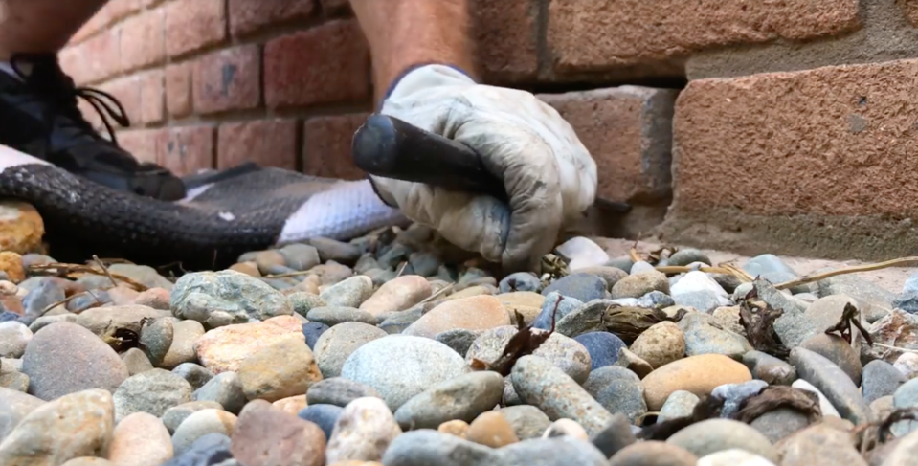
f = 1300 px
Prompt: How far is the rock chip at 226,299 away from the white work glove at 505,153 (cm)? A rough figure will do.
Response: approximately 18 centimeters

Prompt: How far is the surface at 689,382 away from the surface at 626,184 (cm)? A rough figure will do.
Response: approximately 34 centimeters

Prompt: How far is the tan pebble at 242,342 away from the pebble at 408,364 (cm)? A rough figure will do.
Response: approximately 10 centimeters

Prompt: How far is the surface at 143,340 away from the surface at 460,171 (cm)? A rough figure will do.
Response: approximately 21 centimeters

